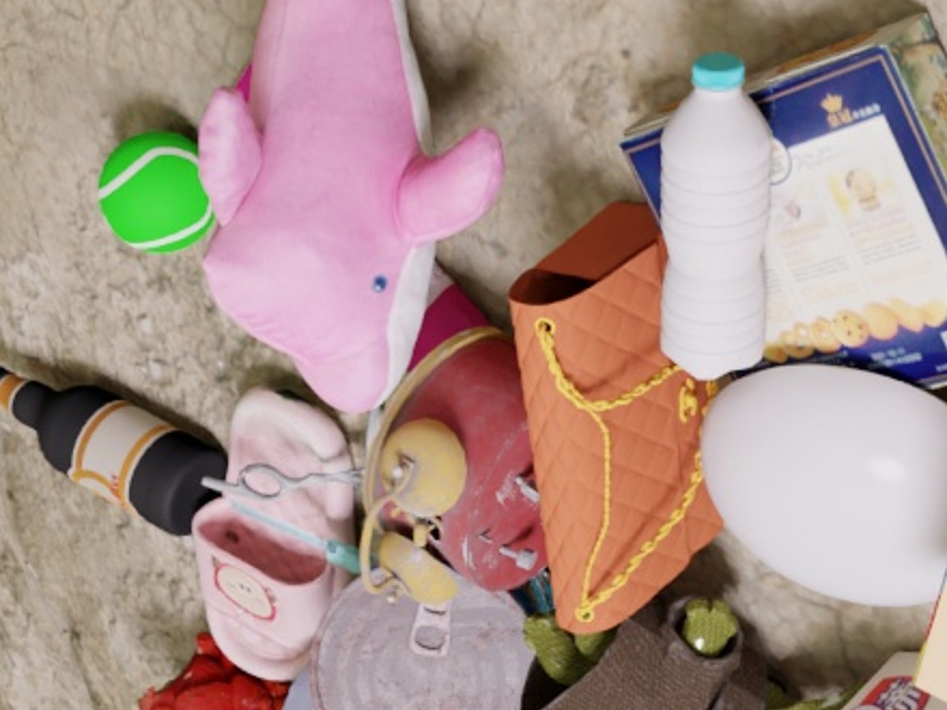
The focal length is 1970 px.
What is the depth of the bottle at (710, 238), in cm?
80.4
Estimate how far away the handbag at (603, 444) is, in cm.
91.1
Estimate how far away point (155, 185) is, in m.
1.032
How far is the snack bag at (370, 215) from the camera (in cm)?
102.7
